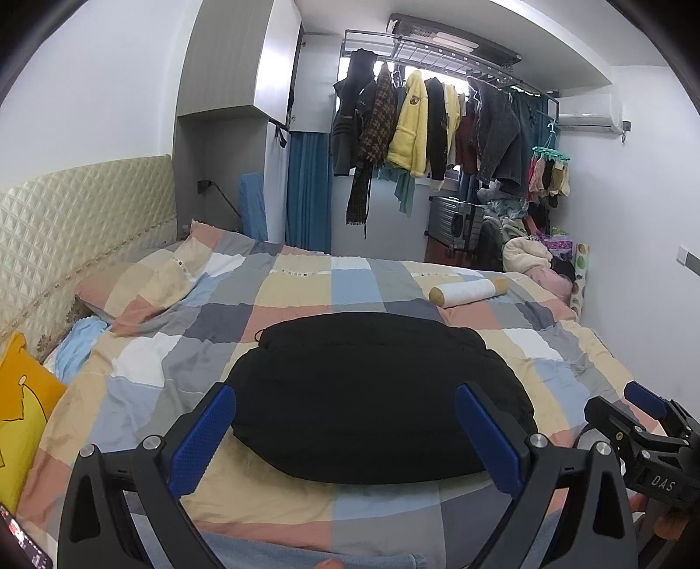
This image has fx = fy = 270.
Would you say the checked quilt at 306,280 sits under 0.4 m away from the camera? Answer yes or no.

no

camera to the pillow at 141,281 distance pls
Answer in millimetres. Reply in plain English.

From where the picture was taken, the pillow at 141,281 is about 690 mm away.

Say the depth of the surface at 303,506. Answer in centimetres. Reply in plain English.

From where the picture was taken, the surface at 303,506 is about 29.2 cm away.

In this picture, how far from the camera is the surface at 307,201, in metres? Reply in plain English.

From the viewpoint of this photo, the surface at 307,201 is 2.300 m away.

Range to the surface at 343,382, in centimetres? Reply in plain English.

Seen from the camera, the surface at 343,382 lies at a depth of 35.1 cm.

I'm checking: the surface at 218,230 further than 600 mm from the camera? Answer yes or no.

yes

